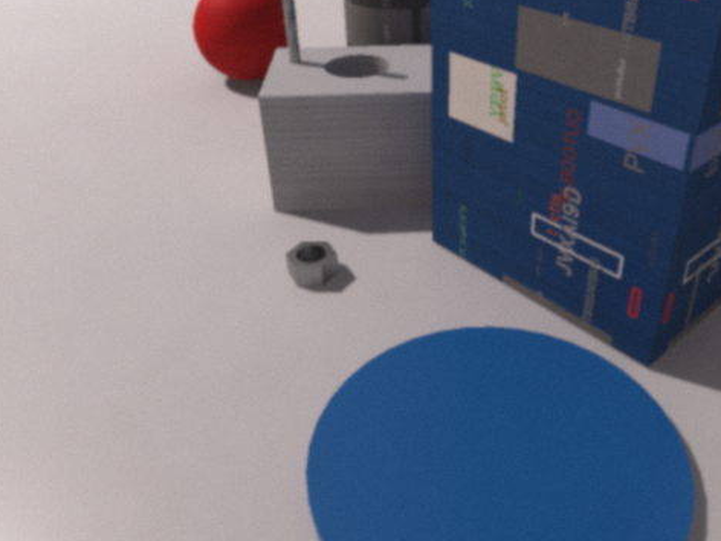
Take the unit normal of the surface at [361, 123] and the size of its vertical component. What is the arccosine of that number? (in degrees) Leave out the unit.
90
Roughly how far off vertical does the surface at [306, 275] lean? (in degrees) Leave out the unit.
1
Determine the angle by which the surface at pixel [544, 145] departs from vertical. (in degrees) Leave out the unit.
0
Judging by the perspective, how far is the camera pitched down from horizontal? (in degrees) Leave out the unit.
36
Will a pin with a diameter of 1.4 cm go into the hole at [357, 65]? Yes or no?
yes
